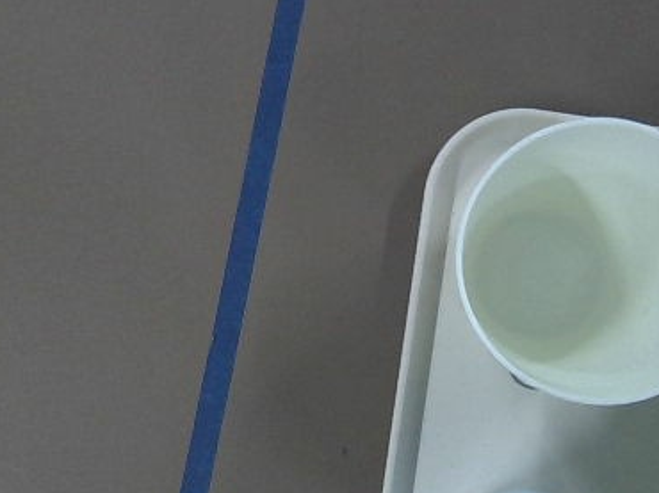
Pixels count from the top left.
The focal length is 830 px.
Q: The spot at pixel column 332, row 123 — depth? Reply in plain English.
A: 306 mm.
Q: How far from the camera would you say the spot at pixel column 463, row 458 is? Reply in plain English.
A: Its depth is about 293 mm.
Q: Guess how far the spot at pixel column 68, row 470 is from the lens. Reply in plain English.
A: Its depth is about 299 mm.
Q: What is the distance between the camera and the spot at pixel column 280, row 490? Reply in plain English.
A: Approximately 296 mm.
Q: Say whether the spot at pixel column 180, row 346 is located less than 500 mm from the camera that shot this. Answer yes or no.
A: Yes.
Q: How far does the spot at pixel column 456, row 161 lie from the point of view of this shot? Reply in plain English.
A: The depth is 295 mm.
